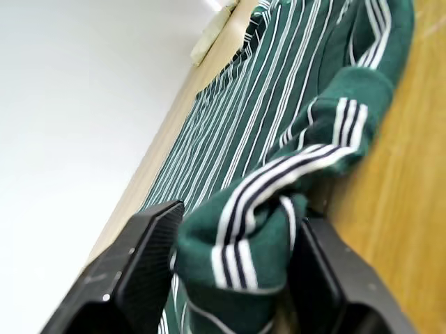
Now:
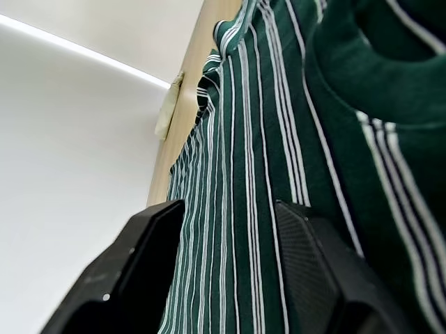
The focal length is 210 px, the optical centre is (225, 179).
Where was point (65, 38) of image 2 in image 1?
out of view
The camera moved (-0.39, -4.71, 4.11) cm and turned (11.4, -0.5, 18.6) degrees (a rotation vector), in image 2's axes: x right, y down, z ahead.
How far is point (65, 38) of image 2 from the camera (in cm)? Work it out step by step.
Match in image 1: out of view, so can't triangulate
Depth: about 77.7 cm
